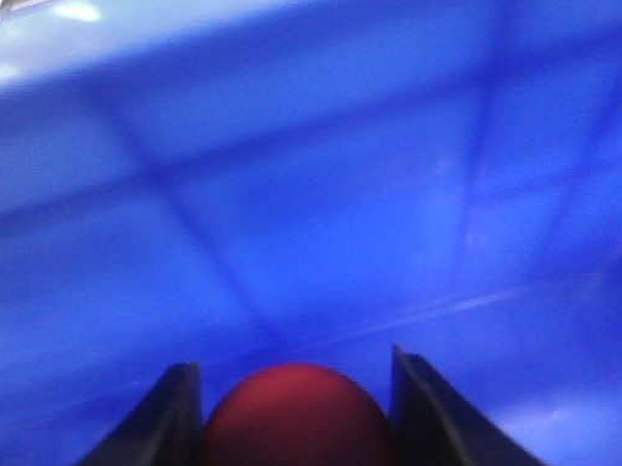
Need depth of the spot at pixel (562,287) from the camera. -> Estimated at 22.6 centimetres.
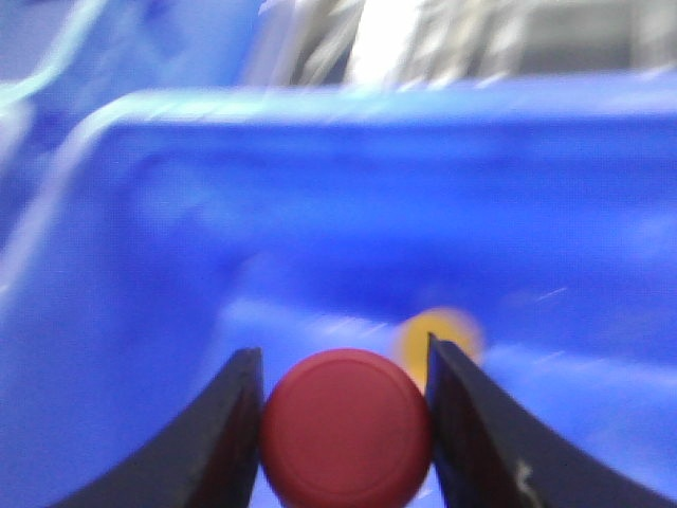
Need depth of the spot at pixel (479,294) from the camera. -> Estimated at 32.8 centimetres.
